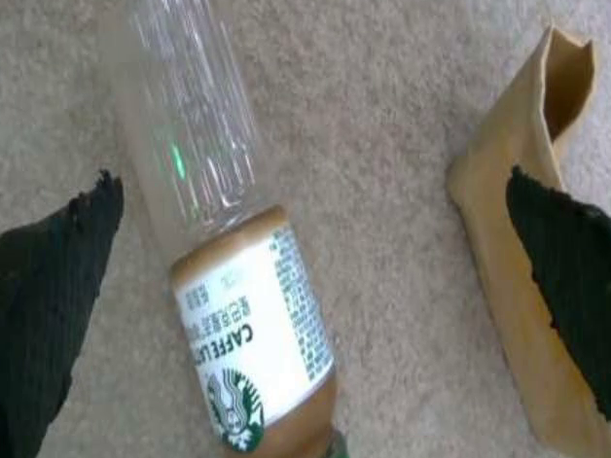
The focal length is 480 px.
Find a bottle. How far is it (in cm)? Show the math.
Location: (245, 295)
Edges: (171, 266), (292, 230)
Size in the image = √((292 - 171)² + (266 - 230)²) = 126 px
Real size ≈ 4.7 cm
Depth = focal length × real size / size in the image = 480 × 4.7 / 126 = 17.9 cm
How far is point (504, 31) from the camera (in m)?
0.32
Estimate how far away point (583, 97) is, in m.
0.24
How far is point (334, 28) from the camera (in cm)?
26.5
